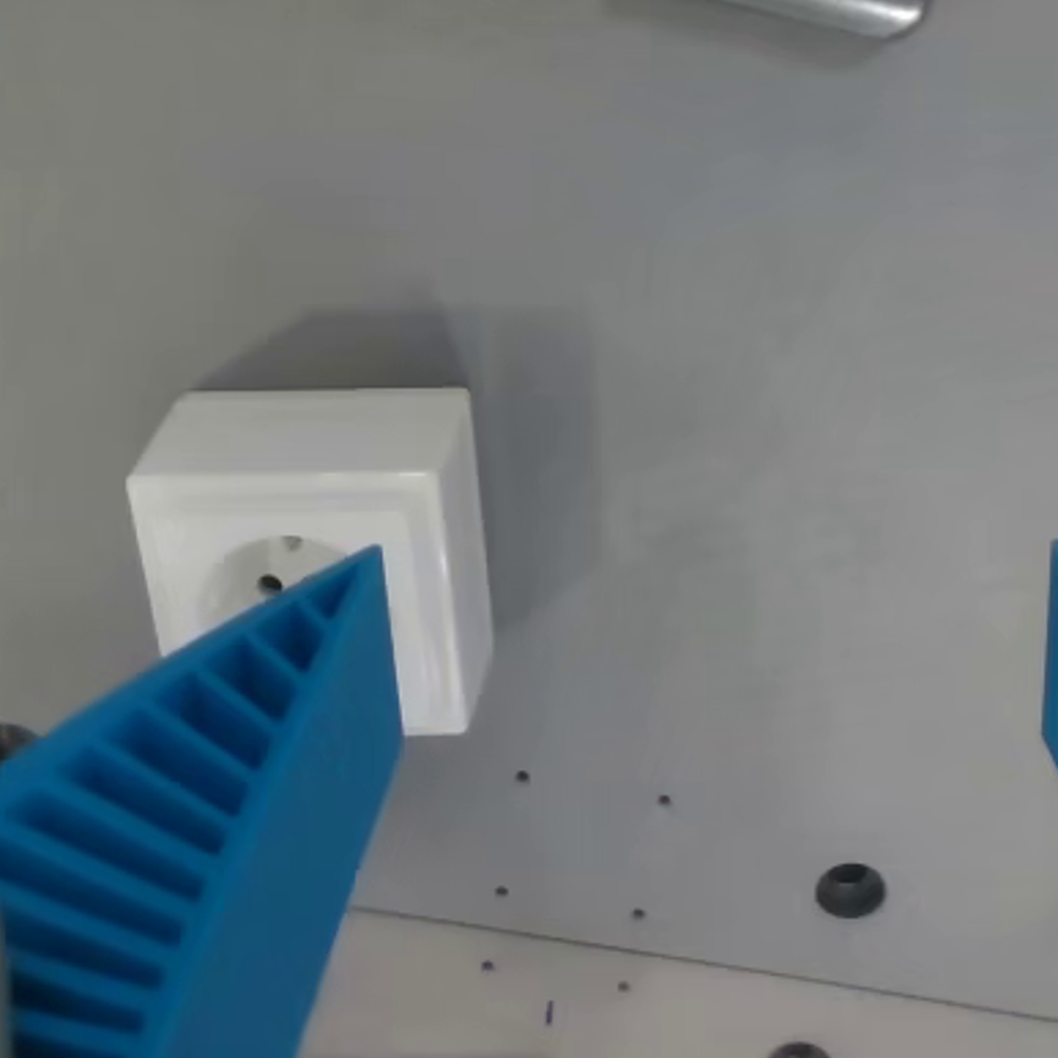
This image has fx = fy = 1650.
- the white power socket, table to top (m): 0.048
